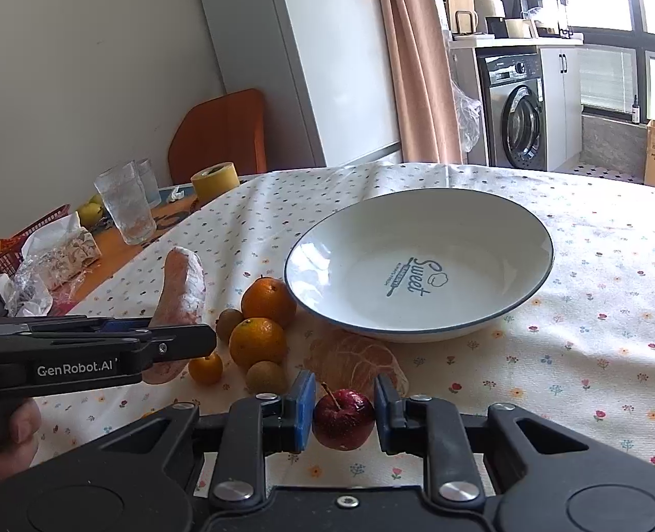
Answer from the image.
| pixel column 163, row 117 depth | 126.3 centimetres |
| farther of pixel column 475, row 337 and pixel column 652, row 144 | pixel column 652, row 144 |
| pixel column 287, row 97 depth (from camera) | 107.4 centimetres |
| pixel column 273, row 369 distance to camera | 23.3 centimetres |
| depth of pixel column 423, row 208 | 35.7 centimetres |
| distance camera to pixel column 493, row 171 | 47.2 centimetres |
